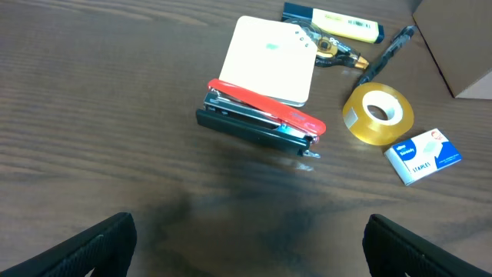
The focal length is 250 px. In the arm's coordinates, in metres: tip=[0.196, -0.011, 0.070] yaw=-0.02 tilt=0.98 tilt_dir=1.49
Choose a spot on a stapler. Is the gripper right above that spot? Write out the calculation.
Stapler: at (243, 114)
Going straight down, the gripper lands at: (235, 250)
Gap right in the picture ≈ 0.002 m
Gap up in the picture ≈ 0.097 m
Picture right, in the arm's axes = (cos(yaw), sin(yaw)) = (cos(-0.02), sin(-0.02)) = (1.000, -0.020)
Picture up, in the arm's axes = (-sin(yaw), cos(yaw)) = (0.020, 1.000)
Move = gap right × picture right + gap up × picture up = 0.002 × (1.000, -0.020) + 0.097 × (0.020, 1.000) = (0.004, 0.097) m
Goal = tip + move = (0.196, -0.011) + (0.004, 0.097) = (0.200, 0.086) m
Distance to move = √(0.004² + 0.097²) = 0.097 m
Lined up (within 0.02 m)? 0.097 ≥ 0.02, so no
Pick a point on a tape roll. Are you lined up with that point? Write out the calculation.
Tape roll: at (378, 131)
Going straight down, the gripper lands at: (235, 250)
Gap right in the picture ≈ 0.114 m
Gap up in the picture ≈ 0.090 m
Picture right, in the arm's axes = (cos(yaw), sin(yaw)) = (cos(-0.02), sin(-0.02)) = (1.000, -0.020)
Picture up, in the arm's axes = (-sin(yaw), cos(yaw)) = (0.020, 1.000)
Move = gap right × picture right + gap up × picture up = 0.114 × (1.000, -0.020) + 0.090 × (0.020, 1.000) = (0.116, 0.088) m
Goal = tip + move = (0.196, -0.011) + (0.116, 0.088) = (0.312, 0.077) m
Distance to move = √(0.116² + 0.088²) = 0.146 m
Lined up (within 0.02 m)? 0.146 ≥ 0.02, so no
